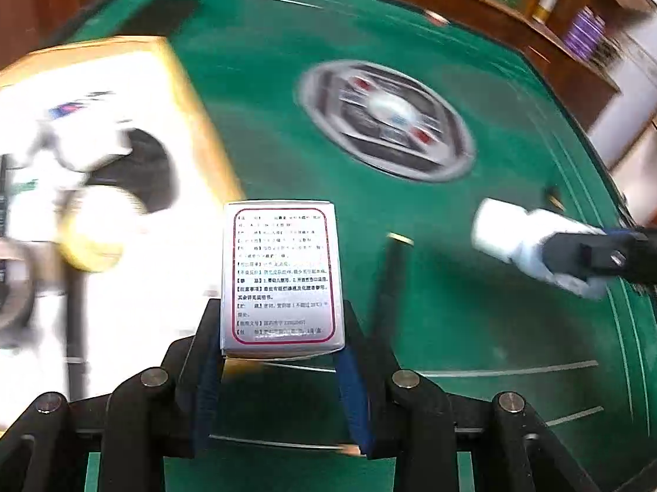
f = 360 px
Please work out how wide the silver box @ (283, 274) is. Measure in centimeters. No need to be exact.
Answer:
3 cm
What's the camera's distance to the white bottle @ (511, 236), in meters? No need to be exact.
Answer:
0.15 m
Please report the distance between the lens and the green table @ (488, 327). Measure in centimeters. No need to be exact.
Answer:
22 cm
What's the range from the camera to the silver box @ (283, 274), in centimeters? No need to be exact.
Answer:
10 cm
